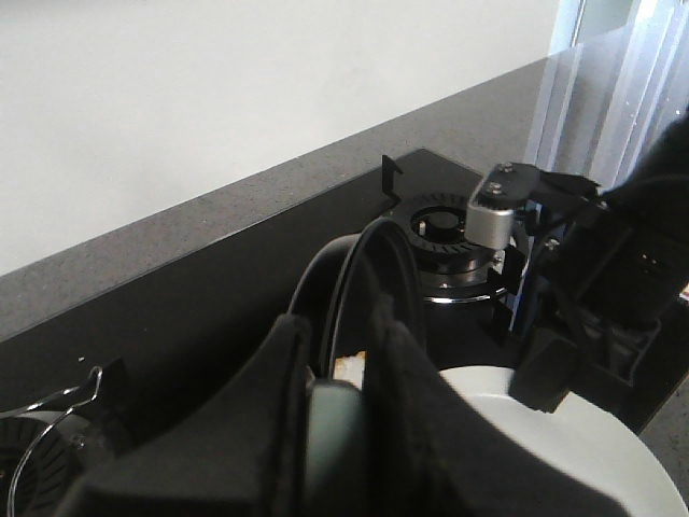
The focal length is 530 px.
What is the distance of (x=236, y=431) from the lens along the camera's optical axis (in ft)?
0.235

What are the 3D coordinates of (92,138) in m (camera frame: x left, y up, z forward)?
(0.260, 0.099, 0.545)

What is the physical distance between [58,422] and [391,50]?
633 millimetres

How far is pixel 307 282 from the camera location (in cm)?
16.7

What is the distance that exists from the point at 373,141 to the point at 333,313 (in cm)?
66.4

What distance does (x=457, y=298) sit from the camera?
0.499 m

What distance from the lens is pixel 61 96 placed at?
0.507m

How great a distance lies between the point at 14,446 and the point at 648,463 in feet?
1.298

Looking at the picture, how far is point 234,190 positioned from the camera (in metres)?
0.680

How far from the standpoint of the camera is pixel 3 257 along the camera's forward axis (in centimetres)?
54.3

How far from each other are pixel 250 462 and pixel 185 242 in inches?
21.79

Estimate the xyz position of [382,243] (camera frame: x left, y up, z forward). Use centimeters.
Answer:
(-1.5, -0.4, 21.9)

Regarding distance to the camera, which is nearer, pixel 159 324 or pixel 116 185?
pixel 159 324

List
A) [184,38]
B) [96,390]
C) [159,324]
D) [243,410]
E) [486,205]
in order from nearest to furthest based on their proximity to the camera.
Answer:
1. [243,410]
2. [486,205]
3. [96,390]
4. [159,324]
5. [184,38]

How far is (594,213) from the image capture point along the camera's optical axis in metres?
0.274

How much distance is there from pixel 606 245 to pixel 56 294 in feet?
1.615

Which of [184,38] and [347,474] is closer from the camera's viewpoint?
[347,474]

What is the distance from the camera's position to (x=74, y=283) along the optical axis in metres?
0.538

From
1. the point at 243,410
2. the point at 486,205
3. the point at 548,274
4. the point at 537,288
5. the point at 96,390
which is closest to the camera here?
the point at 243,410

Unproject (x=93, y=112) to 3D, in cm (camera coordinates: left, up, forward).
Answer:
(25.3, 12.2, 53.4)

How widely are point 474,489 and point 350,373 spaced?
0.144m

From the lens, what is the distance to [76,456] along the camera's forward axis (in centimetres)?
34.7

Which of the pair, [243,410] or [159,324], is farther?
[159,324]
